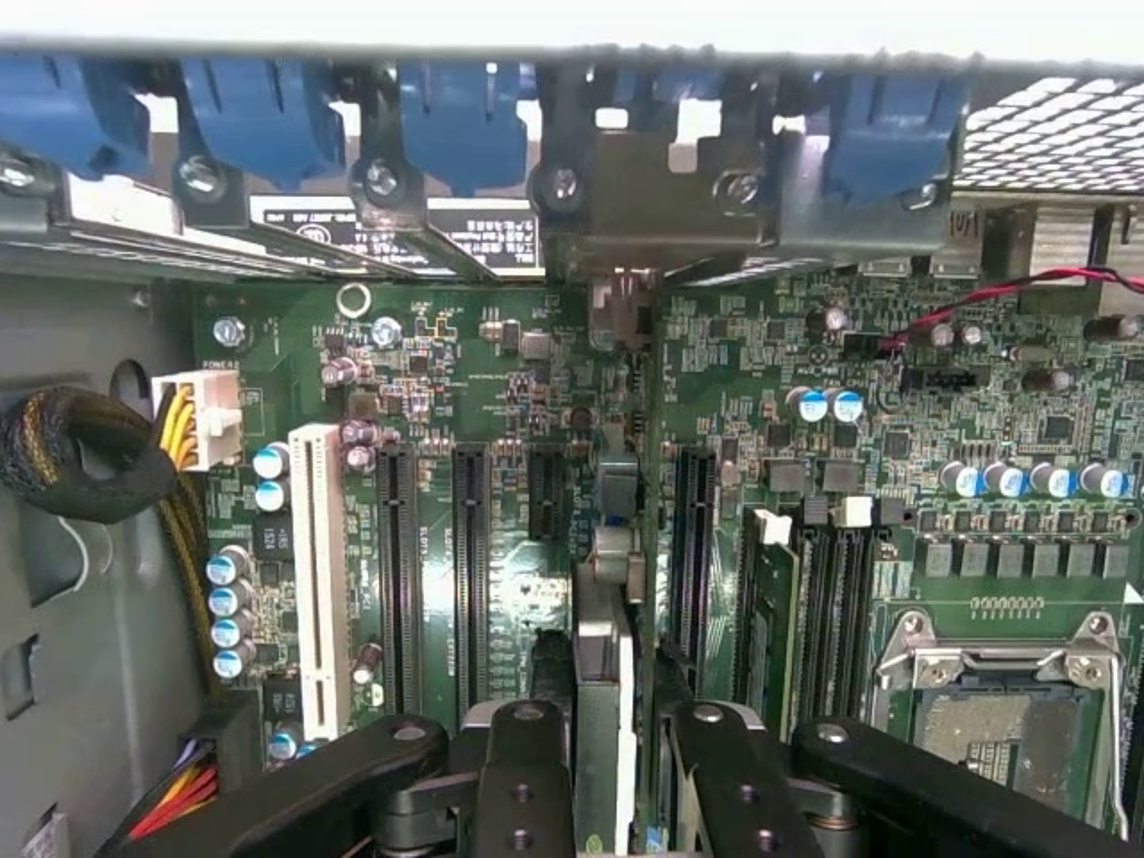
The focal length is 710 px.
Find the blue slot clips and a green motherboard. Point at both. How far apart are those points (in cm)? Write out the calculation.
Blue slot clips: at (270, 117), depth: about 6.5 cm
Green motherboard: at (449, 385), depth: about 19.0 cm
Difference across the image: about 1.7 cm
Depth difference = 19.0 - 6.5 = 12.5 cm
Straight-line distance = sqrt(difference across the image^2 + depth difference^2) = sqrt(1.7^2 + 12.5^2) = 12.6 cm
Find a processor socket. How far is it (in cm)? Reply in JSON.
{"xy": [1000, 706], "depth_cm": 20.8}
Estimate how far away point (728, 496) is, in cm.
19.7
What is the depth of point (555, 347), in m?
0.190
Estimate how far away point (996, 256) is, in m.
0.175
